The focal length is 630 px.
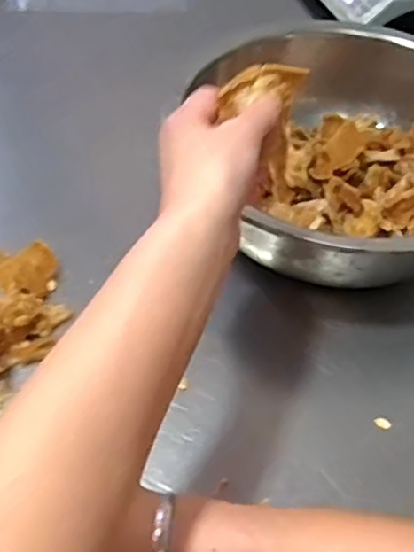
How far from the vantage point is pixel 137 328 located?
27.5 cm

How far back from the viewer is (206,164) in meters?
0.312

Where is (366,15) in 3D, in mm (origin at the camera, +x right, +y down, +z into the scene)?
(215, -349, 838)

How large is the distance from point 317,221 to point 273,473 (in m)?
0.209

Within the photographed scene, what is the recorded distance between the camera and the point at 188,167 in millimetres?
316

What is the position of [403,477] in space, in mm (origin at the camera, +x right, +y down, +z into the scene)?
(152, 155, 475)

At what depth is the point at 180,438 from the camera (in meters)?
0.492

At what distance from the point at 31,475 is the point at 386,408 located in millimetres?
352

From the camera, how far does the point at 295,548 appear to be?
337 mm

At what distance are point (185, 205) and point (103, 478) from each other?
0.130m

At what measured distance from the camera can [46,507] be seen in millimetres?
223

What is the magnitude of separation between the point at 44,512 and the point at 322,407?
32.3 centimetres

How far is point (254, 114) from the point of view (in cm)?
35.3

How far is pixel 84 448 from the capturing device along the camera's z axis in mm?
242

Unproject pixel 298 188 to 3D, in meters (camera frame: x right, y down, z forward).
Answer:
(0.088, -0.084, 0.598)

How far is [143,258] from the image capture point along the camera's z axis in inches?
11.41
